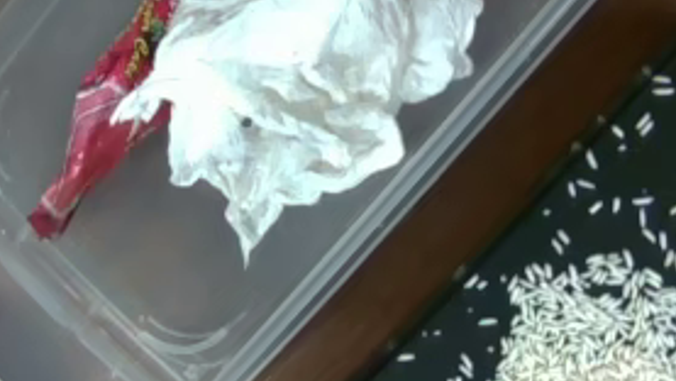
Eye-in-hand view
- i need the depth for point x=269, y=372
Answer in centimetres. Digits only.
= 32.9
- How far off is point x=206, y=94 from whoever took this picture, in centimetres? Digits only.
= 29.9
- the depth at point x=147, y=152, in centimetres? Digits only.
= 33.1
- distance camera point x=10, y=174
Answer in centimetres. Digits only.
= 33.8
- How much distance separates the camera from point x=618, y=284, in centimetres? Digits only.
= 31.5
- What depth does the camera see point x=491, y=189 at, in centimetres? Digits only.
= 32.4
